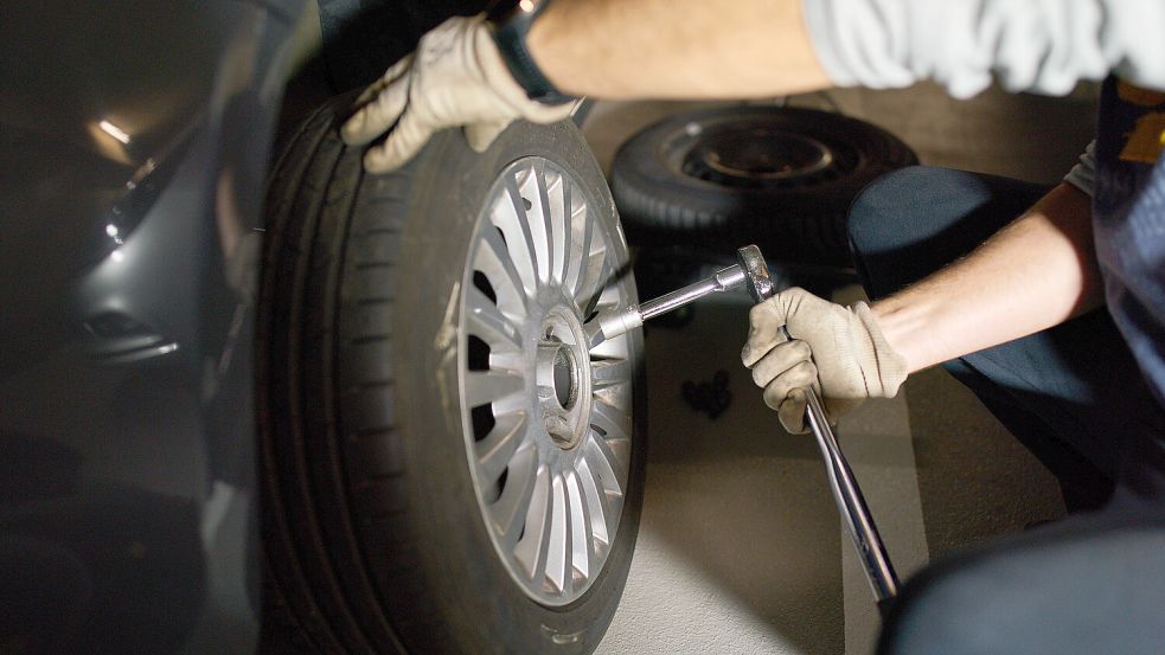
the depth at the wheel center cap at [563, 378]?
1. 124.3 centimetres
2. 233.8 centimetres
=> 1
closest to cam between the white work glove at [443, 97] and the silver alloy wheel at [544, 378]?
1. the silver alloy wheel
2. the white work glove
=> 2
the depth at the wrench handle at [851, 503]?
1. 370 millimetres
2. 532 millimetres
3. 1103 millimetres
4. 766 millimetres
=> 3
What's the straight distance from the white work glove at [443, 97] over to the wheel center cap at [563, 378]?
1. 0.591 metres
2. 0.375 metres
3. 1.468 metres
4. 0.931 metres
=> 2
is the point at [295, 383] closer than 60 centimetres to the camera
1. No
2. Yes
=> 1
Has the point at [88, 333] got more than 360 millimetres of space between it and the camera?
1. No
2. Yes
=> 2
